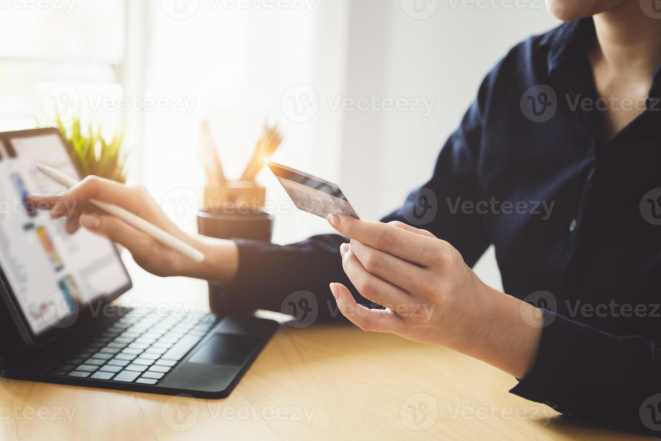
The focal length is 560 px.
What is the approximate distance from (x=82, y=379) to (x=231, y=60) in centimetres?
146

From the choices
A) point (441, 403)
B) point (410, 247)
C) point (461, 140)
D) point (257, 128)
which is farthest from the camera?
point (257, 128)

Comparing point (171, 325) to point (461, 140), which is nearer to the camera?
point (171, 325)

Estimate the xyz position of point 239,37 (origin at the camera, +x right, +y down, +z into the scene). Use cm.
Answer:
(-30, -60, 183)

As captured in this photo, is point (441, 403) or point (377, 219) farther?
point (377, 219)

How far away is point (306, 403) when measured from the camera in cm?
56

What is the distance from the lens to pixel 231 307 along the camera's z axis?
2.63 ft

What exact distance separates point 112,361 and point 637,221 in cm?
68

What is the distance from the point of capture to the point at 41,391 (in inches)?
21.3

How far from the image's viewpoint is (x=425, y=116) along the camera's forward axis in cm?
182

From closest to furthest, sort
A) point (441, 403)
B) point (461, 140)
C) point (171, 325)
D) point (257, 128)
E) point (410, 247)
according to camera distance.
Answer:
point (410, 247) → point (441, 403) → point (171, 325) → point (461, 140) → point (257, 128)

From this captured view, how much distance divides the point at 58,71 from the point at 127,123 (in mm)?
775

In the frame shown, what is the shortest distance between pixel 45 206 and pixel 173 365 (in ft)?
0.80

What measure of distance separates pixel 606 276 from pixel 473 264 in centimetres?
28

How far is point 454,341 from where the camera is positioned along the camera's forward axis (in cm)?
53

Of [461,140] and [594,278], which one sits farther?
[461,140]

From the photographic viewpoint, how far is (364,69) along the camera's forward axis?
2008 mm

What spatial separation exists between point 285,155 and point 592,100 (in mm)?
1278

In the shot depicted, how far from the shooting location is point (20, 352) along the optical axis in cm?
61

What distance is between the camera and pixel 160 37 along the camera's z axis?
1.76m

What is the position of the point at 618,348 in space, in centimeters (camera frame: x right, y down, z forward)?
(30, 13, 59)

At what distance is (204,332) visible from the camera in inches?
27.7

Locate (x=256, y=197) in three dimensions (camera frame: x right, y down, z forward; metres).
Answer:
(-0.14, -0.04, 1.03)
